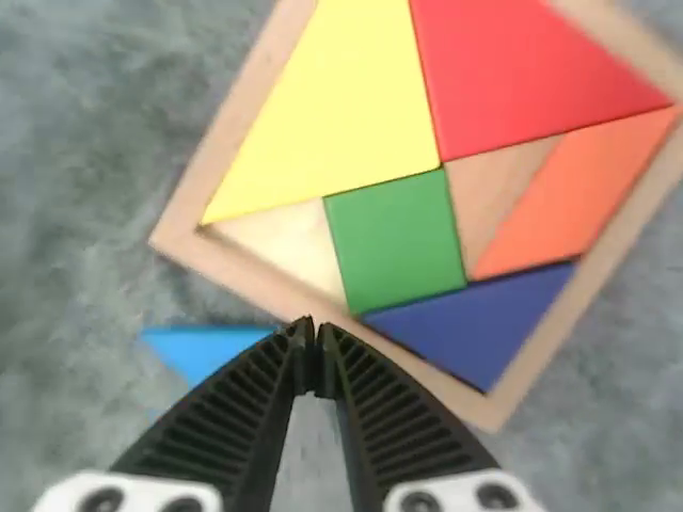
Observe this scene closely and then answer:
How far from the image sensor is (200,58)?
0.140m

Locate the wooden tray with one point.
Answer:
[224,139]

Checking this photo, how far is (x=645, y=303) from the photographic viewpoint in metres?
0.162

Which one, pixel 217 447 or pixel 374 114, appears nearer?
pixel 217 447

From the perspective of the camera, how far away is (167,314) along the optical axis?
152mm

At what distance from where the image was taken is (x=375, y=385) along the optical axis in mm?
101

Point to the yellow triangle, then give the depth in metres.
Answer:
(342, 117), 0.140 metres

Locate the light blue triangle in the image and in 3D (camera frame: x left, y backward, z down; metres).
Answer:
(197, 347), at (0.042, -0.147, 0.029)

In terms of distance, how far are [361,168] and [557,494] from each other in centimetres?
13.5

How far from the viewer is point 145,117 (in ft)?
0.464

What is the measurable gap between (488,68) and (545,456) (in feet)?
0.428

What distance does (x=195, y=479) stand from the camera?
7.7 centimetres

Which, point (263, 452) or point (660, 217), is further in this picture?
point (660, 217)

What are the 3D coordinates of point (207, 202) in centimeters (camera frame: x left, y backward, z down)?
(3.8, -14.2, -1.4)

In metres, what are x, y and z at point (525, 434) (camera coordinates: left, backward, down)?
(-0.065, -0.167, 0.063)

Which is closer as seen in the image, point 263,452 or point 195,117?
point 263,452

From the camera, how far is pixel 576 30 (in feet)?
0.466

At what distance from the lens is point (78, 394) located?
15.4 cm

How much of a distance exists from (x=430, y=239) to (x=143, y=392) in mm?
103

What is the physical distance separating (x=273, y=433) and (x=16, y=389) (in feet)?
0.340
